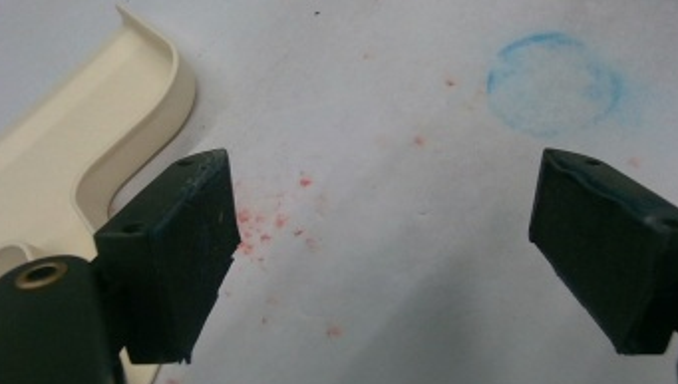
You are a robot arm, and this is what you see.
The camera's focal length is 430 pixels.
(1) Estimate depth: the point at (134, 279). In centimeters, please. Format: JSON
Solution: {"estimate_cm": 7.6}
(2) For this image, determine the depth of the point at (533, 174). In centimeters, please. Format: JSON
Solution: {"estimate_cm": 14.1}
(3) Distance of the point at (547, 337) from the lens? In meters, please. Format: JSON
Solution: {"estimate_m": 0.116}
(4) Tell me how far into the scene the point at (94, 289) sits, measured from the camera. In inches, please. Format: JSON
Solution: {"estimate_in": 2.8}
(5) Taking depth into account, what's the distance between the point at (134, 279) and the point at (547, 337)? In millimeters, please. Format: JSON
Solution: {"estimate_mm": 105}
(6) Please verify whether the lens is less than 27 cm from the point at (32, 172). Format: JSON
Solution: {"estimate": true}
